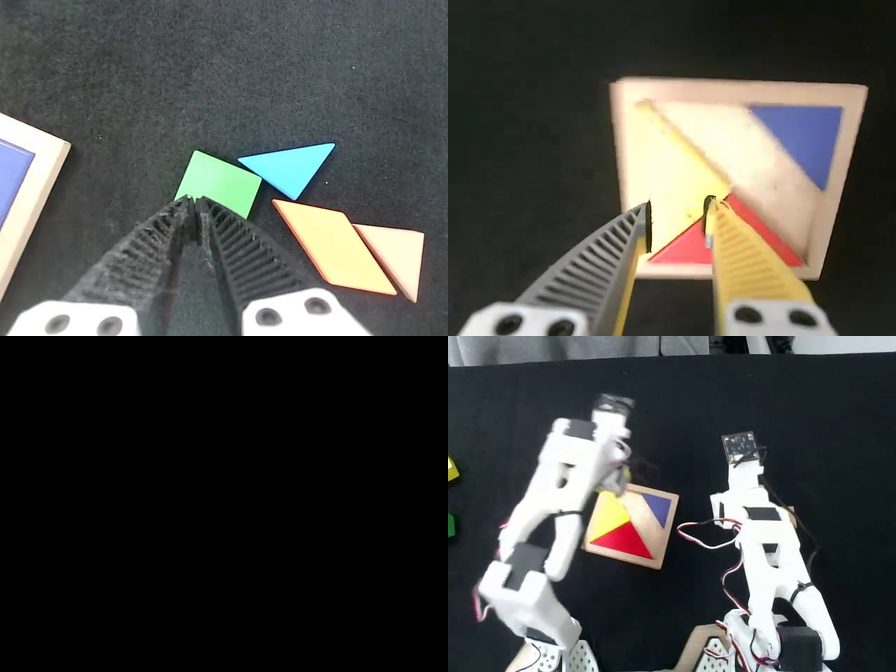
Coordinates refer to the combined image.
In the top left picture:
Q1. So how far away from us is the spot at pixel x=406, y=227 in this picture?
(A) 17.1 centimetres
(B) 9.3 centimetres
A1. A

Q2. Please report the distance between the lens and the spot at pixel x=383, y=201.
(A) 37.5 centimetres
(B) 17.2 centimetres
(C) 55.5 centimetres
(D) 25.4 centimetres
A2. B

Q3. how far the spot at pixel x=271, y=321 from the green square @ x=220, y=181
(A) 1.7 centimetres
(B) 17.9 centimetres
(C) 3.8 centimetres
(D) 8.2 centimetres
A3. D

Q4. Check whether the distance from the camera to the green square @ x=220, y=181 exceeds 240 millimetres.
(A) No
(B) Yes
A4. A

